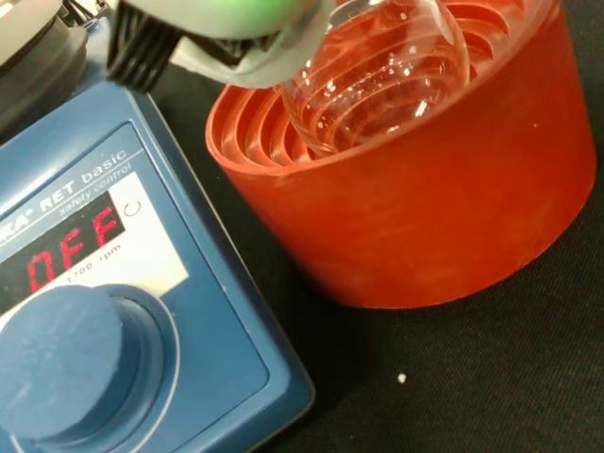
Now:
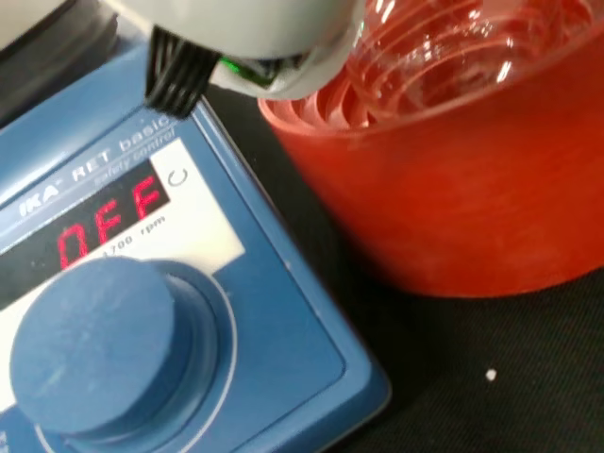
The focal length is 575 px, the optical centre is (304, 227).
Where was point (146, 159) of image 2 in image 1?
[105, 191]
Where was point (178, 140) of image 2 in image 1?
[134, 173]
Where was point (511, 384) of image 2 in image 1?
[417, 386]
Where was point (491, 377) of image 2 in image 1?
[402, 380]
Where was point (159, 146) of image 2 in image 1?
[116, 179]
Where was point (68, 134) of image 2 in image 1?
[37, 166]
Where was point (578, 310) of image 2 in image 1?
[478, 321]
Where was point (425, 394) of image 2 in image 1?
[348, 395]
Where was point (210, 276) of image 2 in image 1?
[158, 298]
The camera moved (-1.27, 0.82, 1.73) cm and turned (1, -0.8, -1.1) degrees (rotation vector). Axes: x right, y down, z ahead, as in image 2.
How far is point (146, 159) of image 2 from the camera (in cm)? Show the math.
Same point in image 1: (105, 191)
Lens distortion: small
Corrected for the turn = (105, 191) rotated by (-1, 0.8, 1.1) degrees = (115, 197)
Parallax in y = 197 - 159 = 38 px
Pixels from centre = 197 - 227 = -30 px
Depth = (focal length * move down - pixels from centre * move ahead) / parallax = (575 * 0.82 - (-30) * 1.73) / 38 = (471.5 - (-51.9)) / 38 = 523.4 / 38 = 13.8 cm
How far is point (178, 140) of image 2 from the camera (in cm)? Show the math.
Same point in image 1: (134, 173)
Lens distortion: small
Corrected for the turn = (134, 173) rotated by (-1, 0.8, 1.1) degrees = (144, 180)
Parallax in y = 180 - 140 = 40 px
Pixels from centre = 180 - 227 = -47 px
Depth = (focal length * move down - pixels from centre * move ahead) / parallax = (575 * 0.82 - (-47) * 1.73) / 40 = (471.5 - (-81.31)) / 40 = 552.81 / 40 = 13.8 cm
